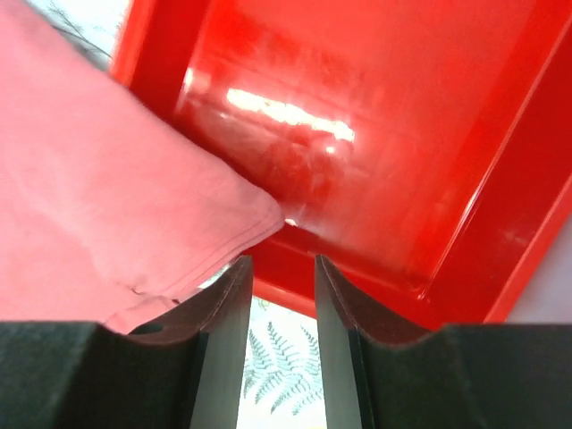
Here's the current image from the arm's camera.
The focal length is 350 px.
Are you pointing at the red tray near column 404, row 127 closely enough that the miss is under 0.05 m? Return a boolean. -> false
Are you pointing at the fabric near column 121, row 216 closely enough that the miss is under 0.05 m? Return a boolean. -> false
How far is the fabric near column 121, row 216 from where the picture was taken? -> That's 0.218 m.
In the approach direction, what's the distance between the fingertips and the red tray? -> It's 0.153 m.
